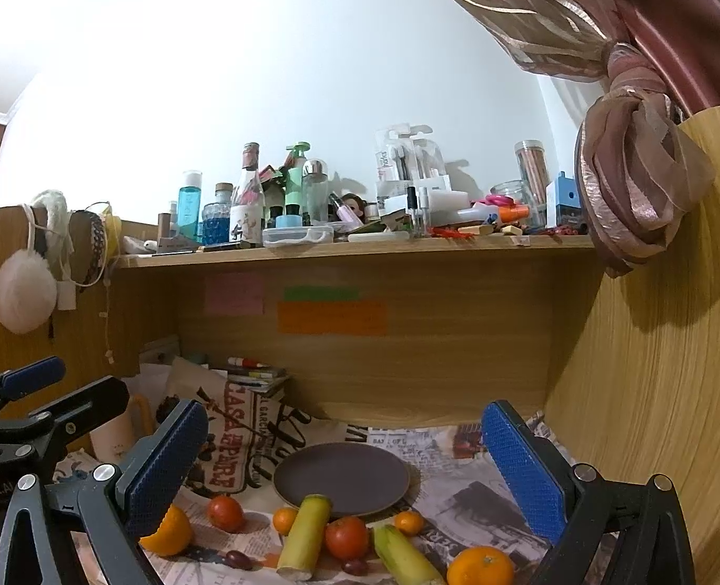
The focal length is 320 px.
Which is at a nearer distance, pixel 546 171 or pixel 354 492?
pixel 354 492

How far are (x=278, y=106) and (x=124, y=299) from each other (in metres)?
0.512

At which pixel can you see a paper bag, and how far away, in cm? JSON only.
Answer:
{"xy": [243, 427], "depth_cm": 50.0}

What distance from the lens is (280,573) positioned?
0.217 metres

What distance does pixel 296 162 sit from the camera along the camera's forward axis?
535 millimetres

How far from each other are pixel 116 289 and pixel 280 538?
49.7 centimetres

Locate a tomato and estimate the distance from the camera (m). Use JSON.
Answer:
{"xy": [347, 538], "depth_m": 0.257}

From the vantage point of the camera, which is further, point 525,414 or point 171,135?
point 171,135

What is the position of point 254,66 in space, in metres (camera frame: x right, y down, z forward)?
(-0.246, -0.557, 0.623)

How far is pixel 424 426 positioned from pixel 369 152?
1.752 feet

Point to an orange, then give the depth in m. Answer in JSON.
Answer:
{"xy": [480, 575], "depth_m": 0.182}

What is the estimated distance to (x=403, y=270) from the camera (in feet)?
1.883

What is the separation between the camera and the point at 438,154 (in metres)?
0.519

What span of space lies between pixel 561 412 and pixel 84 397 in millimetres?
583

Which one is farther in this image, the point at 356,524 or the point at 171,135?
the point at 171,135

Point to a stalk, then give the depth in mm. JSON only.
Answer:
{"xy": [305, 535], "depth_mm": 256}

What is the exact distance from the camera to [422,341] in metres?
0.572

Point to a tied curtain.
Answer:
(638, 207)

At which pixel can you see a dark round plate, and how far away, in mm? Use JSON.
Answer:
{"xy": [342, 476], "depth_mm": 429}

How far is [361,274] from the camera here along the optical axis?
588 mm

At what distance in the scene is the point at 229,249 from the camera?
15.98 inches

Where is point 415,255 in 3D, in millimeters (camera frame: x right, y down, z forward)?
(69, -46, 397)

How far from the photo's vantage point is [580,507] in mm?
47
